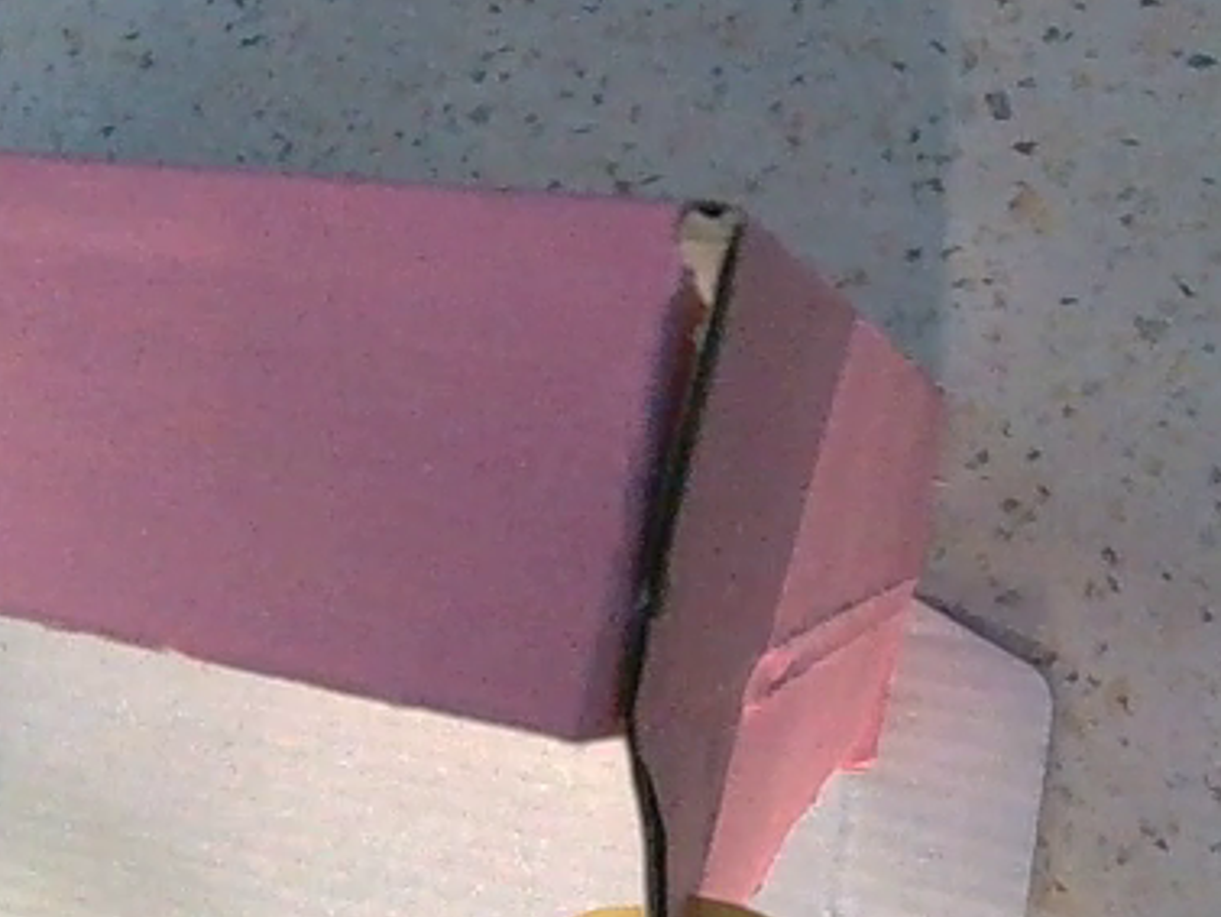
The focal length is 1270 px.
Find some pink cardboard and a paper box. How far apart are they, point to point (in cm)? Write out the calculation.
Pink cardboard: at (296, 429), depth ≈ 6.5 cm
Paper box: at (215, 526), depth ≈ 6.5 cm
Gap across the image ≈ 0.7 cm
Depth gap = 6.5 − 6.5 = 0.0 cm
Distance = √(gap across the image² + depth gap²) = √(0.7² + 0.0²) = 0.7 cm
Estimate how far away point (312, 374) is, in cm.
6.5
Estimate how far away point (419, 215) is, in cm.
6.6
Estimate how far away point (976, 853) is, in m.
0.180
